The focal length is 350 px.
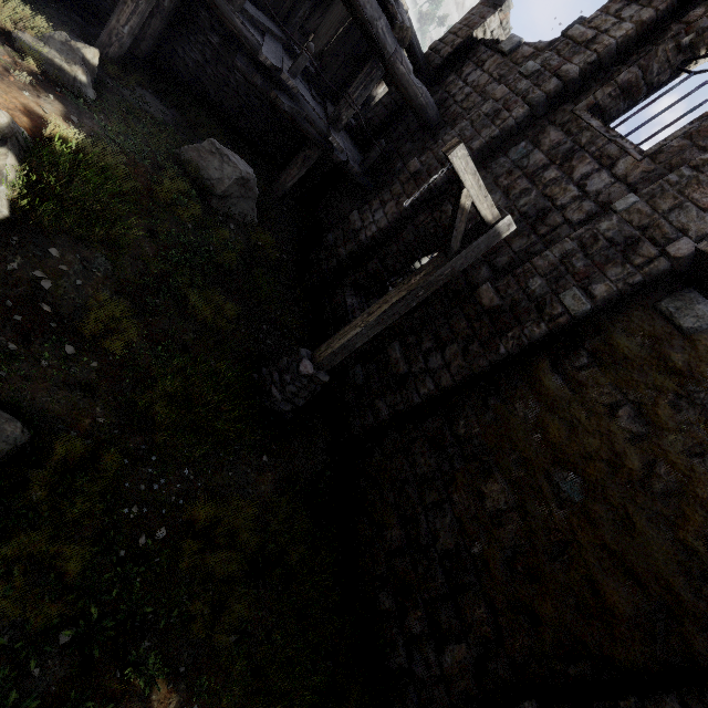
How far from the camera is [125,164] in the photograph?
19.0ft

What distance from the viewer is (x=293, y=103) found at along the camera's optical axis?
841 centimetres

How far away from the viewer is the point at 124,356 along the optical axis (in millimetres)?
4887

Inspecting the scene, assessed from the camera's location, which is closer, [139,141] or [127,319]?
[127,319]

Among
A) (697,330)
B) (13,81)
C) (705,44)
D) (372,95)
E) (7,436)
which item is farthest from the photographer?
(372,95)

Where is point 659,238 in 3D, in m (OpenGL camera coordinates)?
(4.24, 1.60, -4.90)

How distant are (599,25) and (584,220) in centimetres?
452

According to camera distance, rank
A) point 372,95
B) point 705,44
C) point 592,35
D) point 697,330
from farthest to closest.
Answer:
1. point 372,95
2. point 592,35
3. point 705,44
4. point 697,330

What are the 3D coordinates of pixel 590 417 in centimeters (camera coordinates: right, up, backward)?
(324, -87, -485)

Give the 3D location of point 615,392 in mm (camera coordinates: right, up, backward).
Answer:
(3537, -516, -4785)

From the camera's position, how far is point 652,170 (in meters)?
5.64

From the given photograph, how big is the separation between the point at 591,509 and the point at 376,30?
1023 centimetres

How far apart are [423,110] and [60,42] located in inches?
302

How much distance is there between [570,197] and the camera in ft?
20.8

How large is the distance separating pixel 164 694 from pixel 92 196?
5744 mm

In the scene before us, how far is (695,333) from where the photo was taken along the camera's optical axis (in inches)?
177

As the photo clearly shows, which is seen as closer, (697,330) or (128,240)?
(697,330)

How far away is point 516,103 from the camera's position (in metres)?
7.59

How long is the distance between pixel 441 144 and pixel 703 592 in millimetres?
9171

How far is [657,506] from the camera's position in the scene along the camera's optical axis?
4.10 m

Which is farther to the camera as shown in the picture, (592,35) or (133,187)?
(592,35)

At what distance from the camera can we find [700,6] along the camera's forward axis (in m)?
6.25

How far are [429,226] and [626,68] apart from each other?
175 inches
